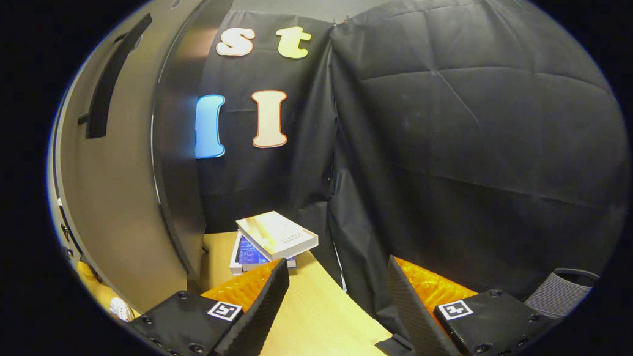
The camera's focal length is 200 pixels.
The black cloth wall located at x=471, y=151 sits 39.3 cm from the camera.
In this image, the depth of the spot at pixel x=498, y=194 is roughly 33.7 cm.
The range offset of the spot at pixel x=358, y=229 beyond the spot at pixel x=414, y=245 is 24.2 cm.
The distance separating the spot at pixel x=393, y=93 and the black cloth wall located at x=471, y=151 is roughly 34.5 cm.
The z-distance from the camera to the spot at pixel x=315, y=154 is 92.0 cm.
From the look of it, the spot at pixel x=366, y=41 is 61.6 cm from the camera.
Looking through the camera, the spot at pixel x=422, y=57 is about 44.0 cm away.
